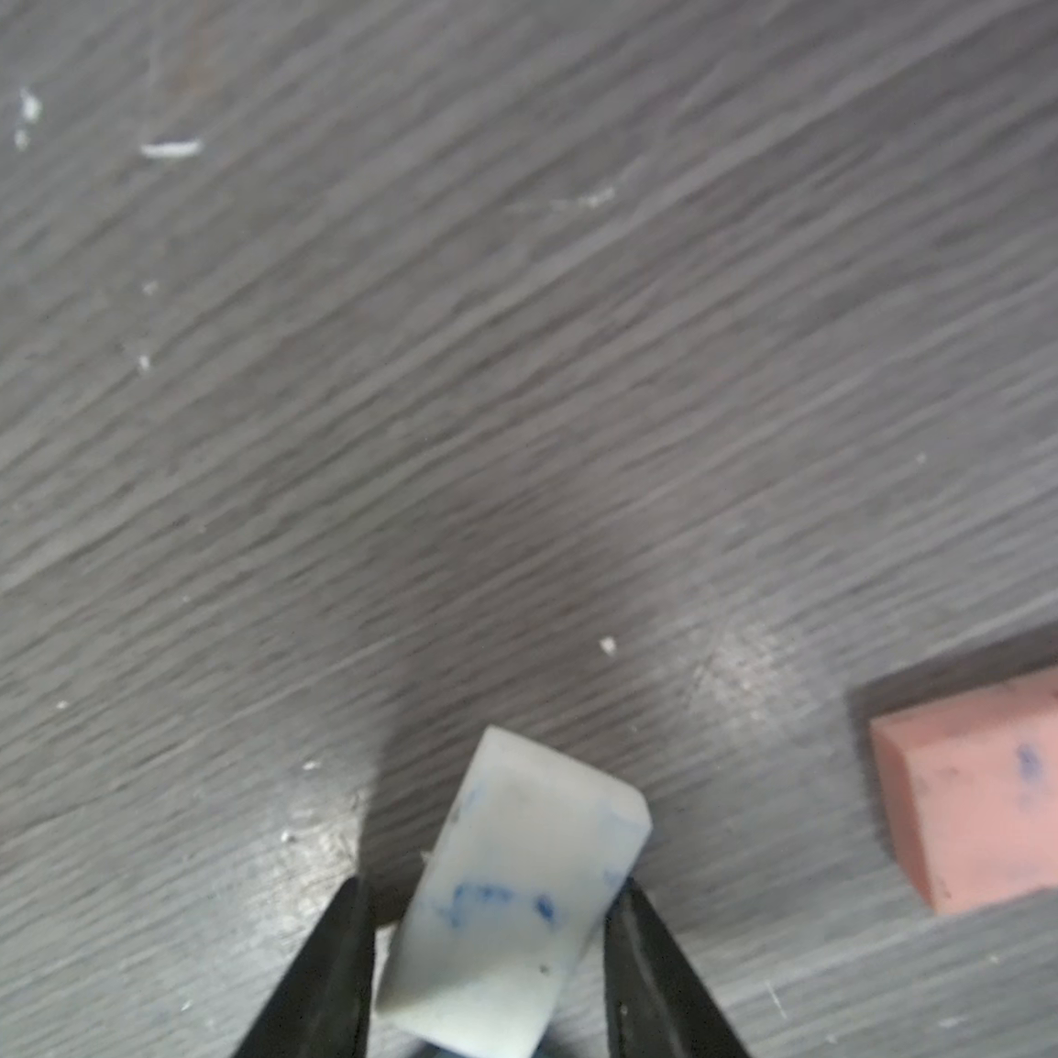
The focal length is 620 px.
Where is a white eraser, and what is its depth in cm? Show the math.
Pixel: (545, 831)
Edges: (448, 1049), (576, 761)
Span in pixels = √((576 - 448)² + (1049 - 761)²) = 315 px
Actual span ≈ 4.6 cm
Depth = focal length · actual span / span in pixels = 620 · 4.6 / 315 = 9.1 cm
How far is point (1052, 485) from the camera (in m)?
0.076
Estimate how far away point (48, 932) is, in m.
0.101
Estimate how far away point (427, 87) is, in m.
0.070
